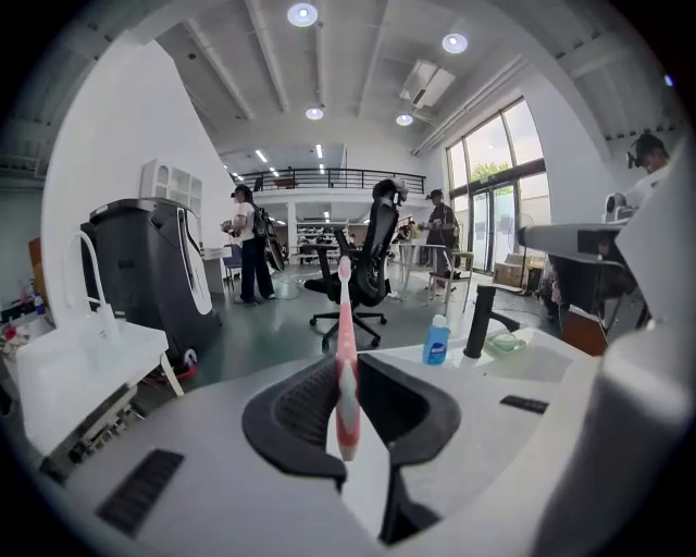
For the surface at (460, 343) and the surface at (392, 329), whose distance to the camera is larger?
surface at (392, 329)

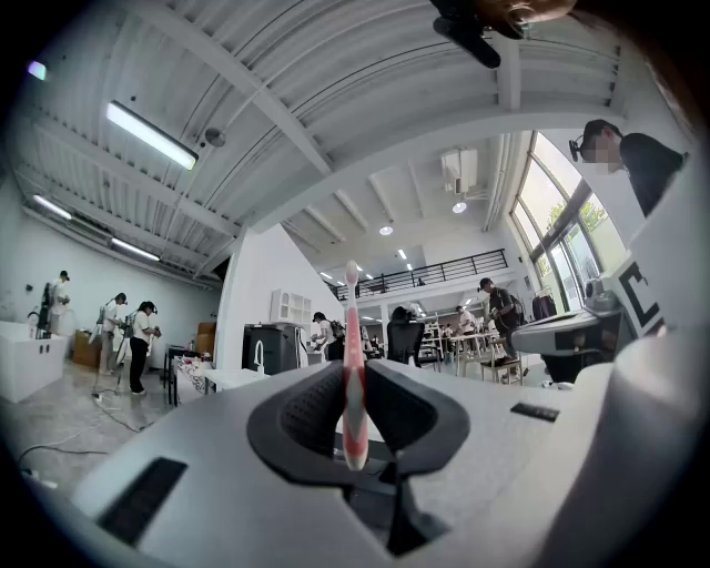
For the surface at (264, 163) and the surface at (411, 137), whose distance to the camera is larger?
surface at (264, 163)

